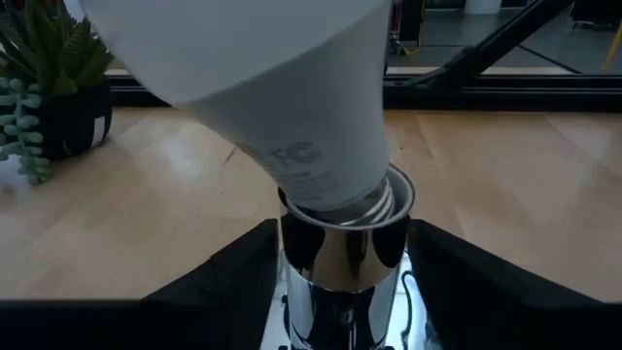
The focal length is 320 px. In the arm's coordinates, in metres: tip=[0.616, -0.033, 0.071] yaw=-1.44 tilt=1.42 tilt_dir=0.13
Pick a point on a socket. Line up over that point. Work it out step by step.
Socket: pixel (342, 255)
Going straight down, the gripper lands at: (338, 333)
Error right in the image ~ -0.002 m
Error up in the image ~ -0.022 m, after correcting for the viewing angle (in raw pixels, the point is above the landing spot)
Image right, in the arm's axes = (cos(yaw), sin(yaw)) = (cos(-1.44), sin(-1.44)) = (0.130, -0.991)
Image up, in the arm's axes = (-sin(yaw), cos(yaw)) = (0.991, 0.130)
Move = error right * image right + error up * image up = -0.002 * (0.130, -0.991) + (-0.022) * (0.991, 0.130) = (-0.022, -0.001) m
New position = tip + move = (0.616, -0.033) + (-0.022, -0.001) = (0.594, -0.034) m
Distance to move = sqrt((-0.022)**2 + (-0.001)**2) = 0.022 m
Lined up before the move (within 0.02 m)? 0.022 >= 0.02, so no
